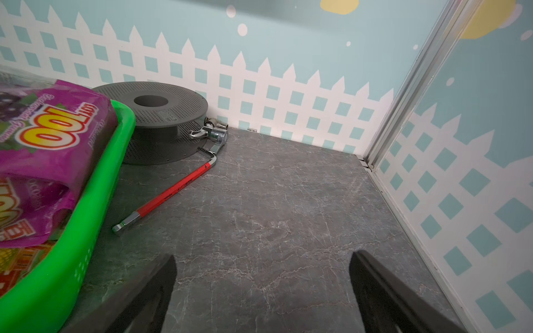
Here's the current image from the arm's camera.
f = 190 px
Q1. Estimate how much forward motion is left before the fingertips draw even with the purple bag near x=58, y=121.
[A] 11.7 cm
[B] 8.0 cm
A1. B

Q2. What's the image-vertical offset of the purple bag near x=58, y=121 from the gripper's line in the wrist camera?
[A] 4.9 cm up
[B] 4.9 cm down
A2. A

